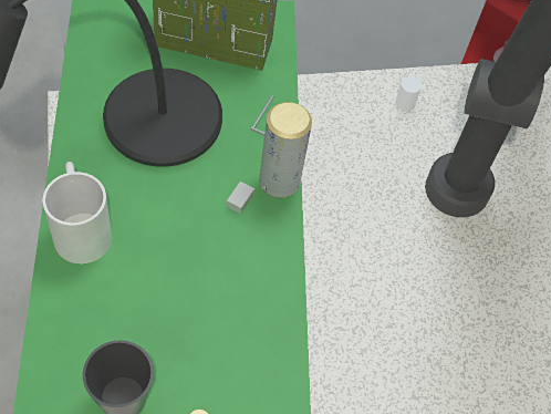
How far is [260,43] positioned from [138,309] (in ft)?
1.319

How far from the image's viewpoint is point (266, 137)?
1.031 metres

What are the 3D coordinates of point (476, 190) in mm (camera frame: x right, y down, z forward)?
(248, -20, 1103)

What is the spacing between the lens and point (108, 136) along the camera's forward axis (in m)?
1.126

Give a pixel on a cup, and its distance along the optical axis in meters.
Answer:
(118, 379), 0.963 meters

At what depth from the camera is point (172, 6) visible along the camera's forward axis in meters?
1.156

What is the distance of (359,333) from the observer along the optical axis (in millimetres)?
1025

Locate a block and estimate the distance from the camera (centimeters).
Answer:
[240, 197], 109.0 centimeters

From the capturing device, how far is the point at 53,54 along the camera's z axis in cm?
228.2

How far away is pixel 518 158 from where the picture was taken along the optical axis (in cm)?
117.9

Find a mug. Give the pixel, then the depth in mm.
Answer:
(78, 206), 1056 mm

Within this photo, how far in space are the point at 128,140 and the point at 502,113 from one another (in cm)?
46.3

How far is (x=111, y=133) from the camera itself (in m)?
1.124

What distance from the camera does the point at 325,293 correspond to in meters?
1.048

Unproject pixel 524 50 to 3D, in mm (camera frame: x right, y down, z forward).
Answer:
(233, -147, 837)
